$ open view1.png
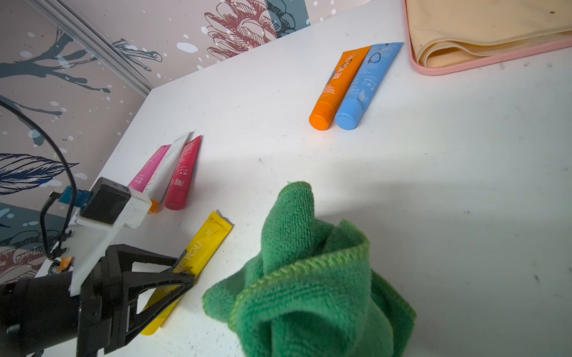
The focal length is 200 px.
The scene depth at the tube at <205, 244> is 24.7cm.
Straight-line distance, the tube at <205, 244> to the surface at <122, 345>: 10.5cm.
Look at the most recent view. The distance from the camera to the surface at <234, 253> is 23.7cm.
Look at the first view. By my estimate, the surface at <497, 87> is 17.7cm from the camera.
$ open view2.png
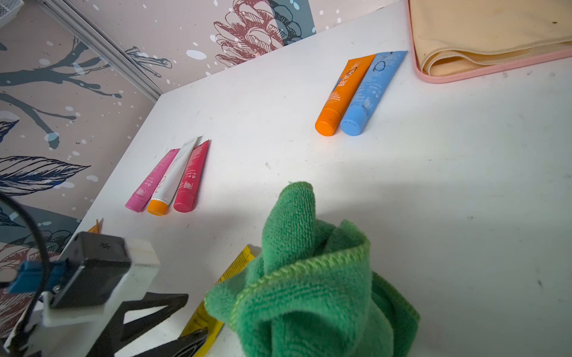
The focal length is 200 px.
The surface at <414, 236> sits 17.2cm from the camera.
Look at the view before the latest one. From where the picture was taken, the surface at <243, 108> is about 33.0cm away.
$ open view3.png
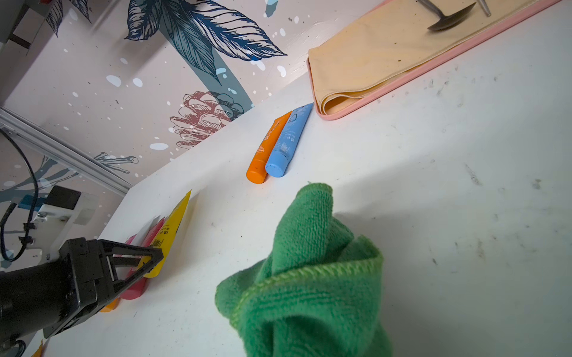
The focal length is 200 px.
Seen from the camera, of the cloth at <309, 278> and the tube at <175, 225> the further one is the tube.
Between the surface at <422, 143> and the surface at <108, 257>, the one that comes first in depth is the surface at <422, 143>.
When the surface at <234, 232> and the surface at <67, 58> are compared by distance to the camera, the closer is the surface at <234, 232>.
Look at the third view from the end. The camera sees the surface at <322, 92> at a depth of 25.1cm.
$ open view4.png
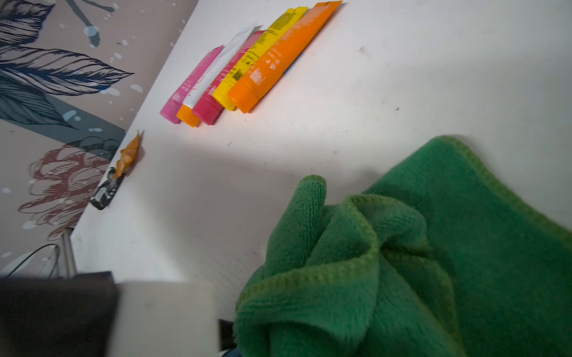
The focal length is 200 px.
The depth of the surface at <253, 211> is 16.8cm.
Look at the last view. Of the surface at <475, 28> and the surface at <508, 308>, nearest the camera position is the surface at <508, 308>.
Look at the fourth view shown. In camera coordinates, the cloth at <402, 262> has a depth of 8.3cm.
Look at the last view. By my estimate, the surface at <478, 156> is 9.5cm from the camera.
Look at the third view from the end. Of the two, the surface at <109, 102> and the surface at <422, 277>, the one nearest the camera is the surface at <422, 277>.
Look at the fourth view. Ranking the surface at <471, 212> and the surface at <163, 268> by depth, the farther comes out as the surface at <163, 268>.
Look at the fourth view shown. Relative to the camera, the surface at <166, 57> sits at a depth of 58.3cm.
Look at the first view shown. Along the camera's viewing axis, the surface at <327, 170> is 22.2cm out.
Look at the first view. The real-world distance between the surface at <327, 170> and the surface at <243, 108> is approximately 18.7cm.
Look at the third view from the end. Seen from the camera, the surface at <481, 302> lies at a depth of 14.1cm.
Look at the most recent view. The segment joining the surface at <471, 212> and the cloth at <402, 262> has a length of 3.7cm.
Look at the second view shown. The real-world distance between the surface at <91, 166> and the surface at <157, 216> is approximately 43.8cm.
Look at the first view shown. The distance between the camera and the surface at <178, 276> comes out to 22.3cm.
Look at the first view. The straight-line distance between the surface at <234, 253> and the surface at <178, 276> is 6.5cm.
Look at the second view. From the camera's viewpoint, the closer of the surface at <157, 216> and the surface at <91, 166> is the surface at <157, 216>.
